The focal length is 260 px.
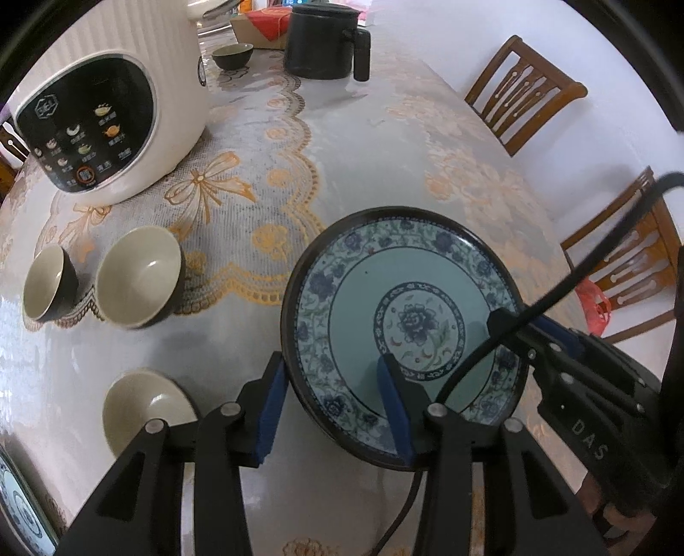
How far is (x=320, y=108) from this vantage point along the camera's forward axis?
22.0cm

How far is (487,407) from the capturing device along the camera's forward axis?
117mm

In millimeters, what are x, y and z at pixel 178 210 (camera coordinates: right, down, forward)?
(-111, -59, 160)

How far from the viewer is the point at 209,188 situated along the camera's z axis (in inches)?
6.66

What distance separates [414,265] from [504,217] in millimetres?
139

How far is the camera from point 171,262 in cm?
13.6

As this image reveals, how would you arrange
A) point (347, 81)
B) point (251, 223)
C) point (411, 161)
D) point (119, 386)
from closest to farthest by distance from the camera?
point (119, 386)
point (251, 223)
point (411, 161)
point (347, 81)

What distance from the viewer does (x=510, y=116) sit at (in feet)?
2.02

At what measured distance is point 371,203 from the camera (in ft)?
0.59

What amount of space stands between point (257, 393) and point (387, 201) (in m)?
0.16

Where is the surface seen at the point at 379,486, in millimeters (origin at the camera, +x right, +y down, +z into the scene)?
(27, 110, 117)

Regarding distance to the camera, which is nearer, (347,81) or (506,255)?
(506,255)

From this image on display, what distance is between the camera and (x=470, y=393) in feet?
0.40

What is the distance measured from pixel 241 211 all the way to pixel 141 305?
91 mm

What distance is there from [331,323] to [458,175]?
192mm

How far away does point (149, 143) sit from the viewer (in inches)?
4.77

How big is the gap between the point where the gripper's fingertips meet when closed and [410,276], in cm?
6.5

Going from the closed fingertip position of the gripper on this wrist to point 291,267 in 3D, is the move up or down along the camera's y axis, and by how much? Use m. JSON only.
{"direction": "up", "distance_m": 0.050}

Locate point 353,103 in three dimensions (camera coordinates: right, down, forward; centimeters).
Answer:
(2.5, -20.6, 23.1)

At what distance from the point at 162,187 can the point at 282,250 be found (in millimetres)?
120

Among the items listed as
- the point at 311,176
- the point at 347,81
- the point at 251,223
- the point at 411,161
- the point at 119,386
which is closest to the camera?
the point at 119,386

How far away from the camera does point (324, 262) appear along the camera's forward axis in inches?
5.44

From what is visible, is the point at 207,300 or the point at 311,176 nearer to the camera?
the point at 207,300

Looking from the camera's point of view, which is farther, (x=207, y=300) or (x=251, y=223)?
(x=251, y=223)

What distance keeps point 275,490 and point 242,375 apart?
0.226 ft

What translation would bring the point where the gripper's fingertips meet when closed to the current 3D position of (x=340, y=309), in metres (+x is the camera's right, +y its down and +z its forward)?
(0.005, -0.026, 0.003)

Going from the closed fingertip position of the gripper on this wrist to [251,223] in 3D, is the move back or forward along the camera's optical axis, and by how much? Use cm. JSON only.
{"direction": "forward", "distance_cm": 3.2}
